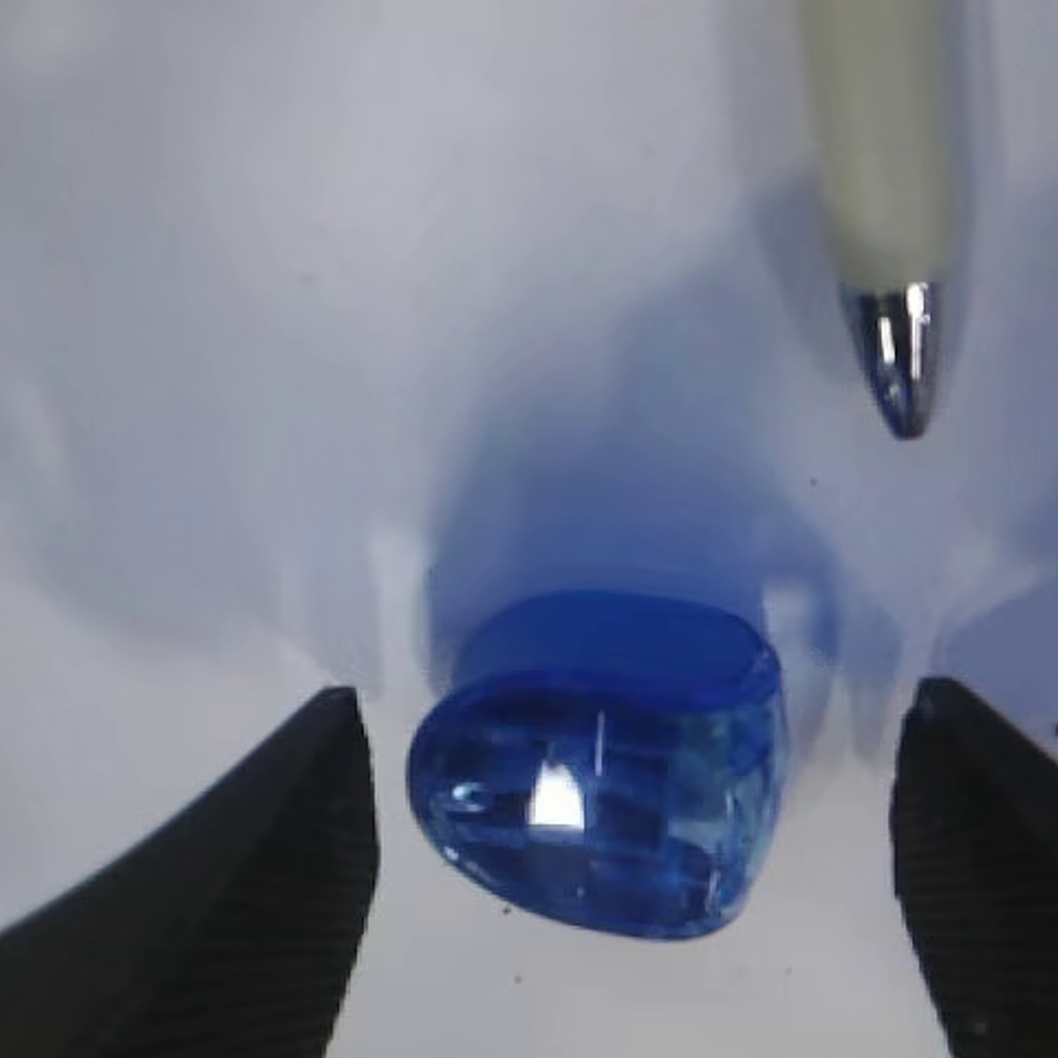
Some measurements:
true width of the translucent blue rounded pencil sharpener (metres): 0.038
